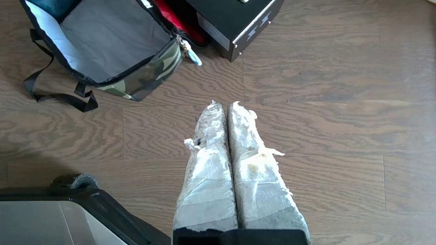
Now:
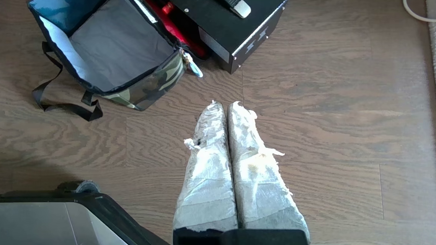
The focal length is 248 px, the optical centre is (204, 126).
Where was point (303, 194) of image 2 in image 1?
[304, 186]
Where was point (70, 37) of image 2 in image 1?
[61, 23]
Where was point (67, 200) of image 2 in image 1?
[62, 198]
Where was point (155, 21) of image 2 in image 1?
[150, 6]
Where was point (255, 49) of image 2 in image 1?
[257, 36]
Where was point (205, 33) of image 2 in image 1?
[204, 19]
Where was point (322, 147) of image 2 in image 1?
[325, 138]
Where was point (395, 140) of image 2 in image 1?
[401, 131]
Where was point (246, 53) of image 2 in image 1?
[247, 40]
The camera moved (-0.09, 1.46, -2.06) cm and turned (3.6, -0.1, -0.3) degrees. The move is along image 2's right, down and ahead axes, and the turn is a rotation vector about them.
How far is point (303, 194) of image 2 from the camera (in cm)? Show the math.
In image 1: (304, 186)
Lens distortion: small
With the camera's turn undone = (304, 186) rotated by (-3.6, 0.1, 0.3) degrees = (306, 203)
Disparity in y = 203 − 194 = 9 px, too small to triangulate
Estimated depth ≈ 58.4 cm
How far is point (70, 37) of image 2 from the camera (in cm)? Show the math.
In image 1: (61, 23)
Lens distortion: small
With the camera's turn undone = (61, 23) rotated by (-3.6, 0.1, 0.3) degrees = (65, 40)
Disparity in x = 65 − 70 = -5 px, too small to triangulate
Estimated depth ≈ 65.8 cm
